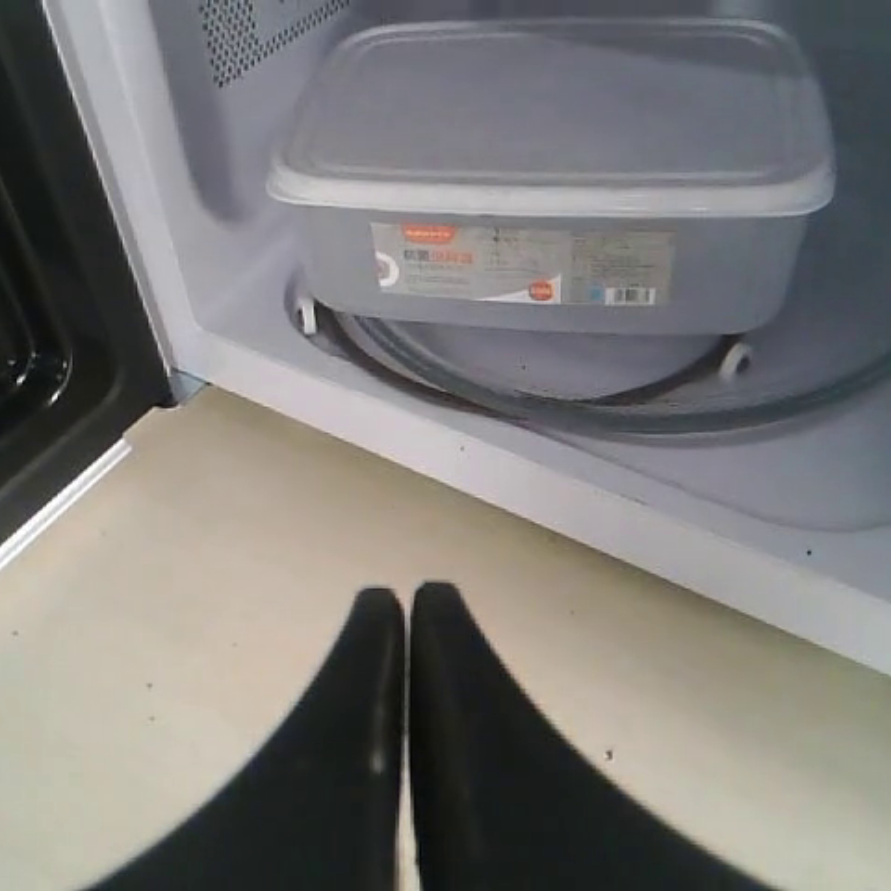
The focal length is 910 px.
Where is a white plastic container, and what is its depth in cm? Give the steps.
Position in the image: (548, 175)
Edge pixels: (268, 177), (834, 177)
Span in the image = 834 - 268 = 566 px
Physical span ≈ 17.9 cm
Distance from the camera = focal length * physical span / span in the image = 910 * 17.9 / 566 = 28.8 cm
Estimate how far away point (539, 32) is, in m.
0.372
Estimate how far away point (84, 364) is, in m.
0.335
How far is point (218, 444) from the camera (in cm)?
38.3
